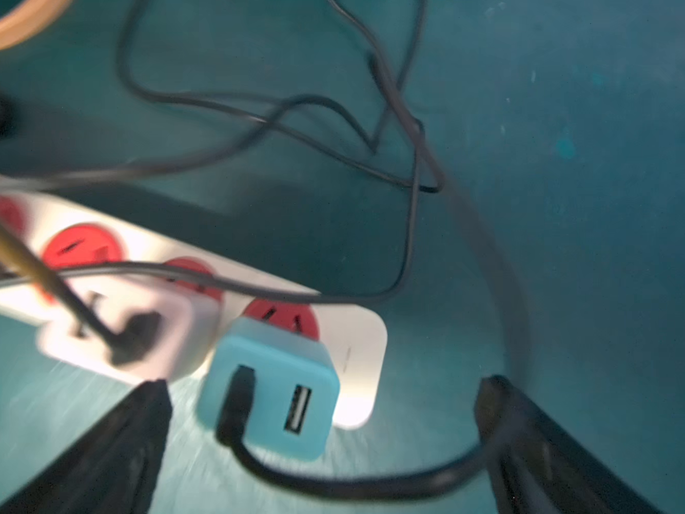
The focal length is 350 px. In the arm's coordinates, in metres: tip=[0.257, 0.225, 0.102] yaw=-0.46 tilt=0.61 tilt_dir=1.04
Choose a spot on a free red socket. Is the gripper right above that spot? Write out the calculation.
Free red socket: pixel (291, 318)
Going straight down, the gripper lands at: (326, 383)
Error right in the image: about -0.012 m
Error up in the image: about 0.014 m
Image right, in the arm's axes = (cos(yaw), sin(yaw)) = (cos(-0.46), sin(-0.46)) = (0.896, -0.444)
Image up, in the arm's axes = (-sin(yaw), cos(yaw)) = (0.444, 0.896)
Move = error right * image right + error up * image up = -0.012 * (0.896, -0.444) + 0.014 * (0.444, 0.896) = (-0.005, 0.018) m
Target = tip + move = (0.257, 0.225) + (-0.005, 0.018) = (0.252, 0.243) m
Distance to move = sqrt((-0.005)^2 + 0.018^2) = 0.019 m
Lined up (within 0.02 m)? 0.019 < 0.02, so yes
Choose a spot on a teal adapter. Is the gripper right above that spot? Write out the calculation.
Teal adapter: pixel (298, 386)
Going straight down, the gripper lands at: (326, 383)
Error right in the image: about -0.009 m
Error up in the image: about 0.000 m
Image right, in the arm's axes = (cos(yaw), sin(yaw)) = (cos(-0.46), sin(-0.46)) = (0.896, -0.444)
Image up, in the arm's axes = (-sin(yaw), cos(yaw)) = (0.444, 0.896)
Move = error right * image right + error up * image up = -0.009 * (0.896, -0.444) + 0.000 * (0.444, 0.896) = (-0.008, 0.004) m
Target = tip + move = (0.257, 0.225) + (-0.008, 0.004) = (0.249, 0.229) m
Distance to move = sqrt((-0.008)^2 + 0.004^2) = 0.009 m
Lined up (within 0.02 m)? 0.009 < 0.02, so yes
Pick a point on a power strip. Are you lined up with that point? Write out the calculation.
Power strip: pixel (65, 232)
Going straight down, the gripper lands at: (326, 383)
Error right in the image: about -0.109 m
Error up in the image: about 0.047 m
Image right, in the arm's axes = (cos(yaw), sin(yaw)) = (cos(-0.46), sin(-0.46)) = (0.896, -0.444)
Image up, in the arm's axes = (-sin(yaw), cos(yaw)) = (0.444, 0.896)
Move = error right * image right + error up * image up = -0.109 * (0.896, -0.444) + 0.047 * (0.444, 0.896) = (-0.077, 0.091) m
Target = tip + move = (0.257, 0.225) + (-0.077, 0.091) = (0.180, 0.316) m
Distance to move = sqrt((-0.077)^2 + 0.091^2) = 0.119 m
Lined up (within 0.02 m)? 0.119 >= 0.02, so no
